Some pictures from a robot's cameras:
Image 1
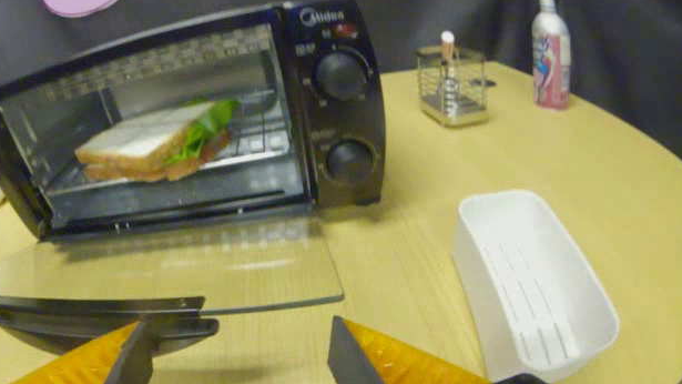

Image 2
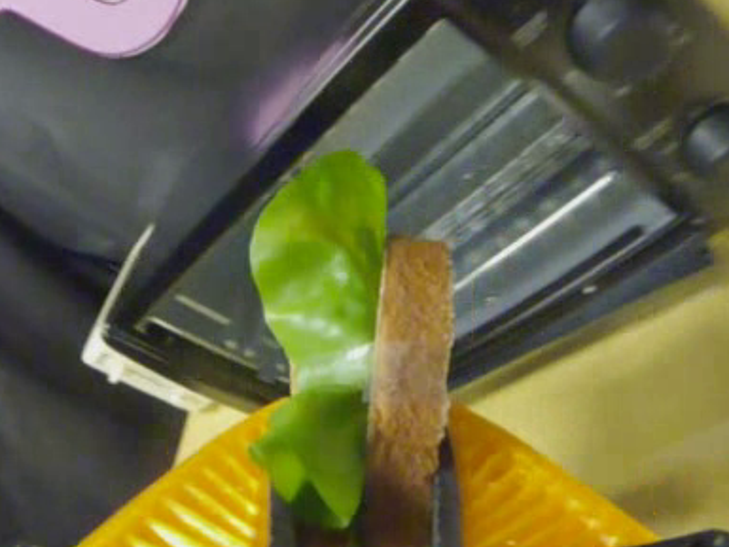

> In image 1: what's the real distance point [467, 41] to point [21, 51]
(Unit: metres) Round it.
1.08 m
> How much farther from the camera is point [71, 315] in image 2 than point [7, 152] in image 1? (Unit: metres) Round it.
0.78 m
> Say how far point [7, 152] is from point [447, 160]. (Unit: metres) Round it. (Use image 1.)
0.46 m
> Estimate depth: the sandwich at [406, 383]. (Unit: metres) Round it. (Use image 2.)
0.12 m
